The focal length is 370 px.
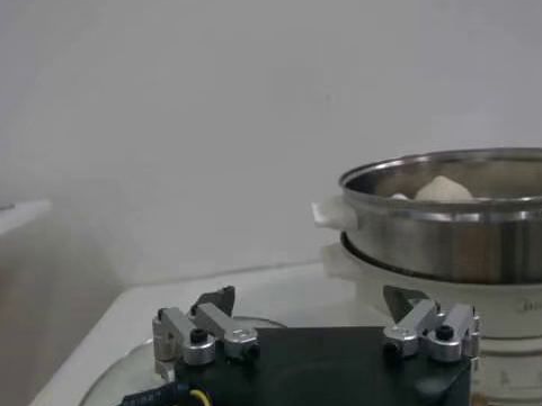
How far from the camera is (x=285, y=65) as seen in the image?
67.5cm

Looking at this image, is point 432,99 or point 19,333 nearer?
point 432,99

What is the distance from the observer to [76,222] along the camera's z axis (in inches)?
28.76

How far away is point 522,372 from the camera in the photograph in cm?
30.9

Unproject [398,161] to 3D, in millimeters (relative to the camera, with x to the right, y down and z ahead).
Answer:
(183, -60, 526)

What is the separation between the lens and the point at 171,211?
2.404ft

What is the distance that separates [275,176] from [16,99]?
0.478 metres

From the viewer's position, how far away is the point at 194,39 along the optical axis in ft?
2.164

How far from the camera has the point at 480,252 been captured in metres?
0.296

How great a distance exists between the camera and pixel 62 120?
68.4 cm

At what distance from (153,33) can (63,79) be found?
0.586ft

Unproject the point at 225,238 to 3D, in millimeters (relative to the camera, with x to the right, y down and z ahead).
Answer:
(-89, 72, 750)

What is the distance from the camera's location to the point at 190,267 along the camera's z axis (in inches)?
30.01

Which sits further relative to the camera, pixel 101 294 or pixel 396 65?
pixel 101 294

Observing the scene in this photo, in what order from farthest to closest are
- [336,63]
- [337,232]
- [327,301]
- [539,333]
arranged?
[337,232]
[336,63]
[327,301]
[539,333]

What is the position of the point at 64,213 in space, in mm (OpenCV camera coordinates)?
(-394, 19, 725)

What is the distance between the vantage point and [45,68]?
66.2 centimetres

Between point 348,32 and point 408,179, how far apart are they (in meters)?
0.315

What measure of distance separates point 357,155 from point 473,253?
17.36 inches

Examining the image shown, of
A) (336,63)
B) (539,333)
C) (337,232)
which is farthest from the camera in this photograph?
(337,232)

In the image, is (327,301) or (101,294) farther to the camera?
(101,294)

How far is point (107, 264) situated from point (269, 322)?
38.2cm

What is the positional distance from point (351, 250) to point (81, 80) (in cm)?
56.6
